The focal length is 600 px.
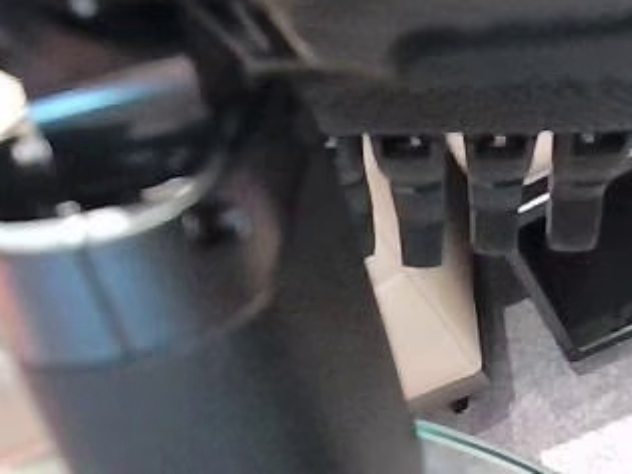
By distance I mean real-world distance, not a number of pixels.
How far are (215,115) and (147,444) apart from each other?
0.030 meters

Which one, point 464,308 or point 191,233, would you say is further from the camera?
point 464,308

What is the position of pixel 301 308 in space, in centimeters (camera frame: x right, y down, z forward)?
(-0.1, 0.7, 6.2)

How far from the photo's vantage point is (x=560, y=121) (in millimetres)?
71

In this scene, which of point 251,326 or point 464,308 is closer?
point 251,326

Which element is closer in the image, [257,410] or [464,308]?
[257,410]

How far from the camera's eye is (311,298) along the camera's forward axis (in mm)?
64

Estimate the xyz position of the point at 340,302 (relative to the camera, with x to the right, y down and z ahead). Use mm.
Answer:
(3, 7, 69)

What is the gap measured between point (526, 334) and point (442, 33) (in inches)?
25.72

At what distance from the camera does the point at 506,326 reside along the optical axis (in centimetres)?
68.1

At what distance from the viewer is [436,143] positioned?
0.383 feet

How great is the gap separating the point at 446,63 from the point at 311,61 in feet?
0.041

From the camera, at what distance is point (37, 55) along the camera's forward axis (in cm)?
5.9

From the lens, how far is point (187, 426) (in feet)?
0.190

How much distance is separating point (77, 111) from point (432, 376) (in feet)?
1.639

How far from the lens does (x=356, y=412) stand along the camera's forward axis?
0.225 feet

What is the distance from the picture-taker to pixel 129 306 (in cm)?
5.4

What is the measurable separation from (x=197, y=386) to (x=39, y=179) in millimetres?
23

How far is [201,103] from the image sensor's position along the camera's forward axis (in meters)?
0.058

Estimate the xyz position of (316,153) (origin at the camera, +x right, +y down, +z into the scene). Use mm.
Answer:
(0, -9, 69)
